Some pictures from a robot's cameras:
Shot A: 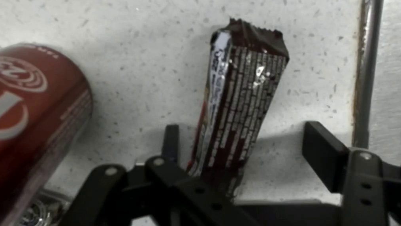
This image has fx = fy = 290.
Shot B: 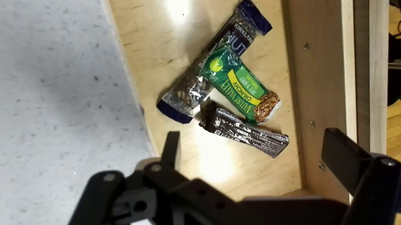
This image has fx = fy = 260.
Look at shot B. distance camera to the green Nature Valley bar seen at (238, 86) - 29.8 cm.
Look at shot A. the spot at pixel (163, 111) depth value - 16.0 cm.
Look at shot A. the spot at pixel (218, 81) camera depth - 12.9 cm.
